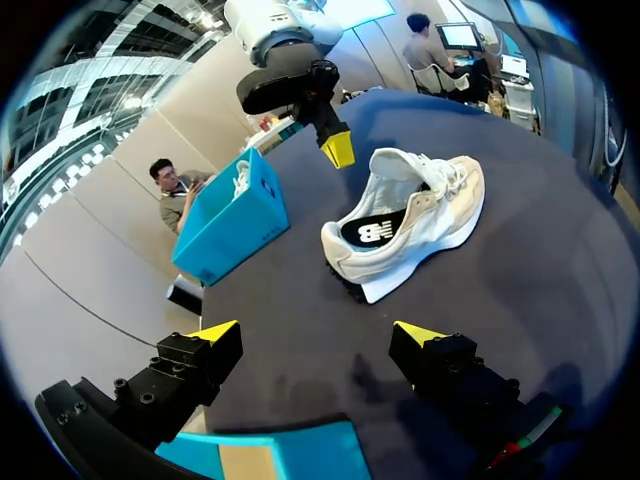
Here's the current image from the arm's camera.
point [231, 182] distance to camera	0.724 m.
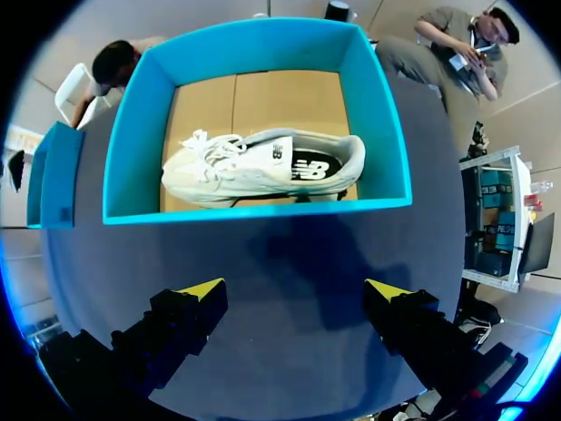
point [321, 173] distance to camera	0.260 m.
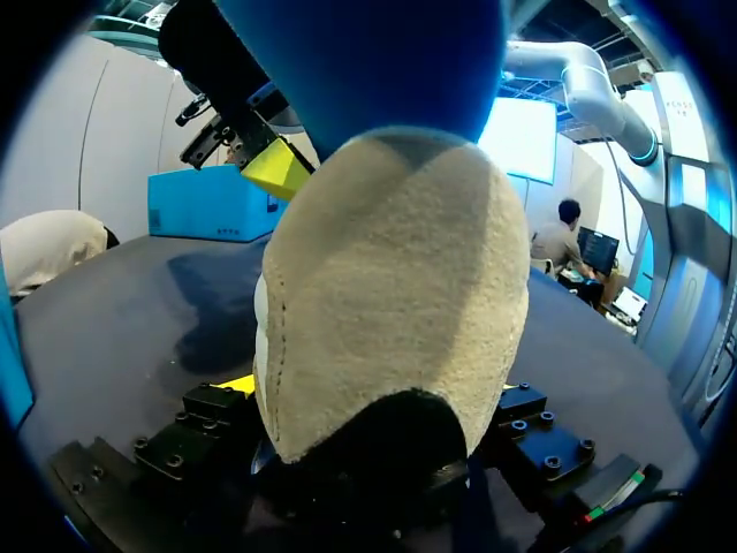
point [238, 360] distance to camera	0.140 m.
